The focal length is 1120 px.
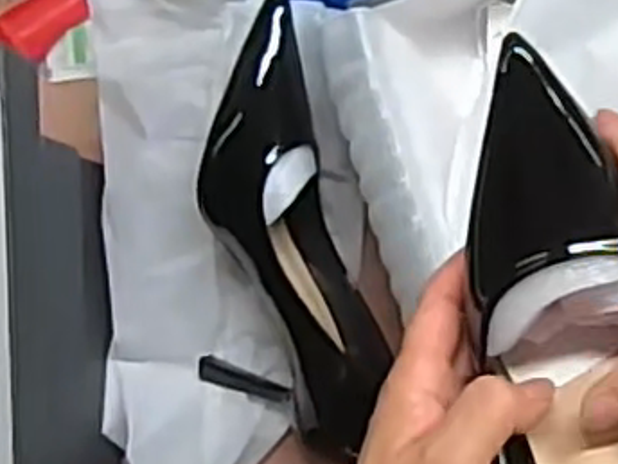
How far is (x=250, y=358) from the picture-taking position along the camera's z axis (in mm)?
630

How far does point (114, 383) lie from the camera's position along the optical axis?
2.060ft

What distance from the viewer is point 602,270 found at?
36.3cm

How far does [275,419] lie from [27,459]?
141 mm

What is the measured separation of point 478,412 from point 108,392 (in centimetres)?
30.9

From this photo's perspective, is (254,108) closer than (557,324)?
No

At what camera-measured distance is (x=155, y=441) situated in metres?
0.601

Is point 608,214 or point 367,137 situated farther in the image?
point 367,137

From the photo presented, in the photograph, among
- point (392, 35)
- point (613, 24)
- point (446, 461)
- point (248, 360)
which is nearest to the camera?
point (446, 461)

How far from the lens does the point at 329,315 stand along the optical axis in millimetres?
619

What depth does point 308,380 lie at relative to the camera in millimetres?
567

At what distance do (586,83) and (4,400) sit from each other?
0.978ft

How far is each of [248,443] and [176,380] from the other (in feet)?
0.178

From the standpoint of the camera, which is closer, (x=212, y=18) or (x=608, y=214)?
(x=608, y=214)

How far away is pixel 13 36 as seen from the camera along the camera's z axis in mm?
674

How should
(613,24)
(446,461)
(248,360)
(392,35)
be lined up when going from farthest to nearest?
1. (248,360)
2. (392,35)
3. (613,24)
4. (446,461)

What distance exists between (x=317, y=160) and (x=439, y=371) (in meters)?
0.239

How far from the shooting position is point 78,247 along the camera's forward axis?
0.598 m

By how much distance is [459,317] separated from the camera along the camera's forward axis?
40.5 cm

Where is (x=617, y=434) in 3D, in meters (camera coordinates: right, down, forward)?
(0.108, 0.072, 0.384)

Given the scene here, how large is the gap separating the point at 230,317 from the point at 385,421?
0.255 meters

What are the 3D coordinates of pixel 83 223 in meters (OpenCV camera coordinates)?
(-0.116, -0.004, 0.607)

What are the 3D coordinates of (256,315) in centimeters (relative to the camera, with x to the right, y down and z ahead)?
(-2.9, 4.7, 63.0)
